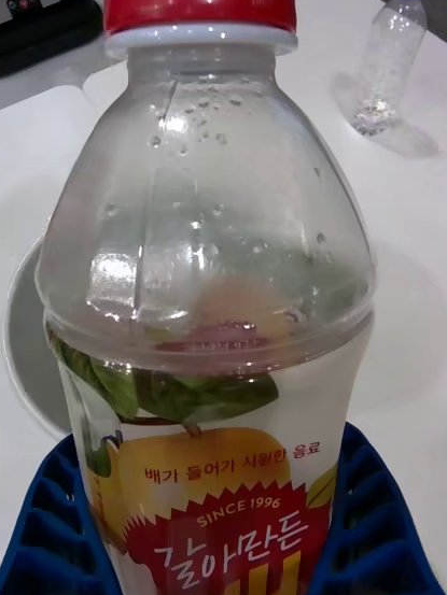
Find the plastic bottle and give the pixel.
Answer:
[208, 299]

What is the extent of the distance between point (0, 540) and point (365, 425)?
388 millimetres

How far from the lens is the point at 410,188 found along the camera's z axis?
60.0 cm

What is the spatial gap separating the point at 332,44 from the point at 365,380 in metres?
0.62

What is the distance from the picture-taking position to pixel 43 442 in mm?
453

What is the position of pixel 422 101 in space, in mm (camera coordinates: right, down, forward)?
(322, -317, 682)

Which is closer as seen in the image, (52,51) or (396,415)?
(396,415)

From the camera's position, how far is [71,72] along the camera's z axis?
6.370 feet

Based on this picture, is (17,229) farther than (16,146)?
No

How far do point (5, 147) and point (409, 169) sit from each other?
0.62m

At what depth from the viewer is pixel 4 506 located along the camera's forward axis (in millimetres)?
424

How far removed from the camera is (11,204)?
608mm

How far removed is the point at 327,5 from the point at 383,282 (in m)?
0.62

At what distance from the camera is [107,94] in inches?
28.08

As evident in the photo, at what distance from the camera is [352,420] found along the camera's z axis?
458 millimetres

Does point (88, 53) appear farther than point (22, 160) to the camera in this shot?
Yes

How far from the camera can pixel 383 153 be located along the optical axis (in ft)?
2.08

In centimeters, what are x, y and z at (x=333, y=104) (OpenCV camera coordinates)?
(17.8, -31.4, 68.5)
